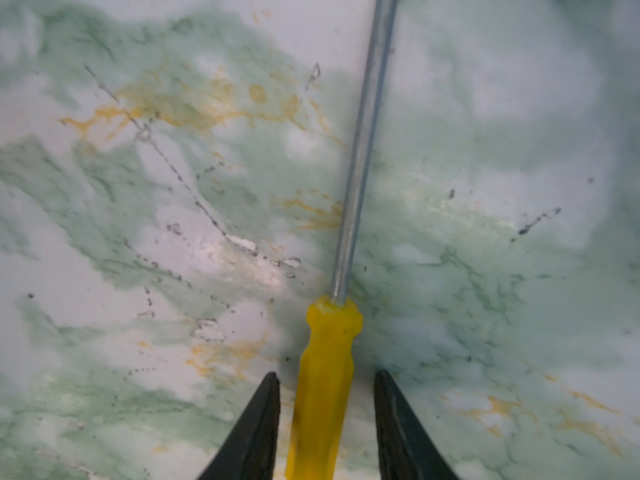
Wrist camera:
1. Measure how far the point at [121, 155] and the screwdriver seen at [329, 333] are from each other.
8.7cm
2. what depth is the screwdriver seen at [329, 333] at
8.3cm
3. Camera distance of the point at [622, 218]?
8.2cm
4. Estimate how far from the lens the point at [121, 155] is.
8.6cm
5. please estimate depth for the point at [319, 167]
8.4cm
6. From the camera, how far is the point at [287, 337]?
10.1cm
